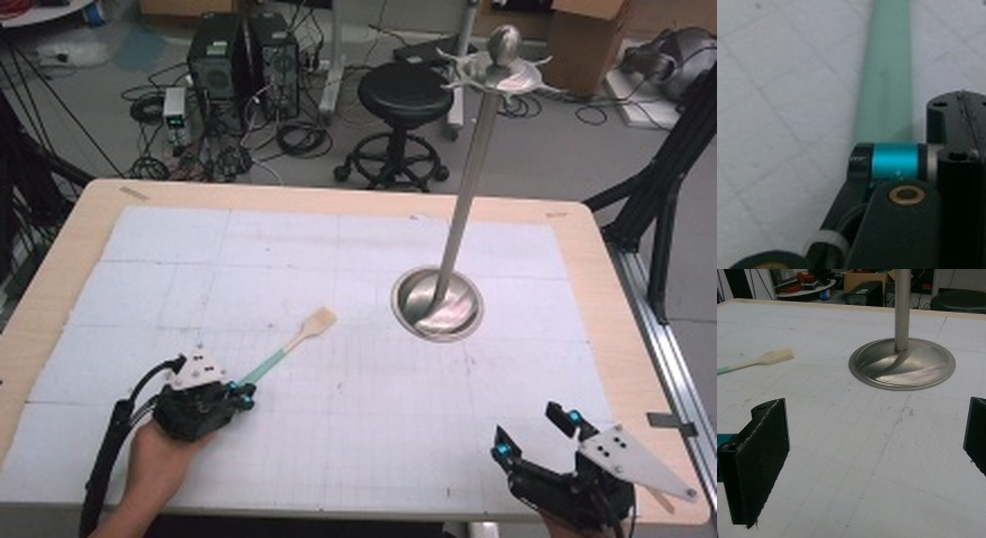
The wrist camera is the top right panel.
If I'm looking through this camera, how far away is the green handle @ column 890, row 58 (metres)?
0.128 m

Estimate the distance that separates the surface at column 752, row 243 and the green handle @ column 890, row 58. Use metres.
0.064 m

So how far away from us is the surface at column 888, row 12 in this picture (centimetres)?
13.6 cm

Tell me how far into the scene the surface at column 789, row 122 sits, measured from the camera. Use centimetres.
12.1 cm

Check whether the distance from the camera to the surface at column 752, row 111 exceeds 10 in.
no

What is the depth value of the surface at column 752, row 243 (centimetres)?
10.7 cm

